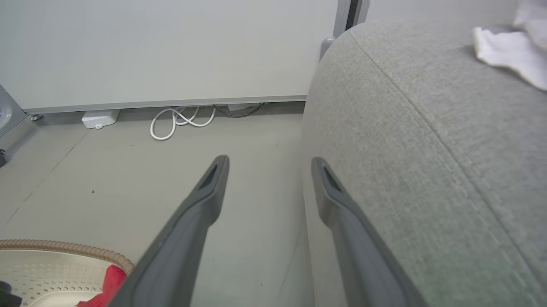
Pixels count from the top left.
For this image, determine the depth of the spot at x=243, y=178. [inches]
Roughly 20.3in
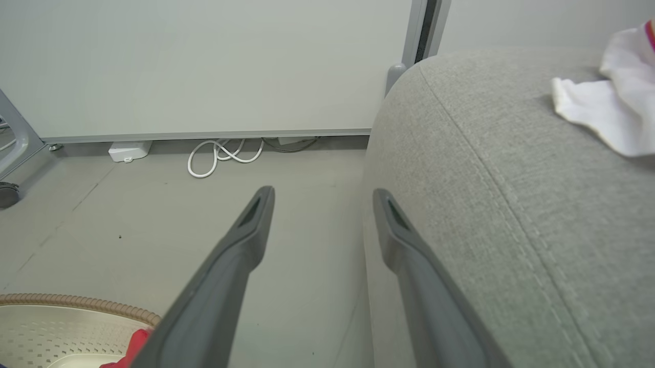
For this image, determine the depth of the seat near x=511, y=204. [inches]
Roughly 4.6in
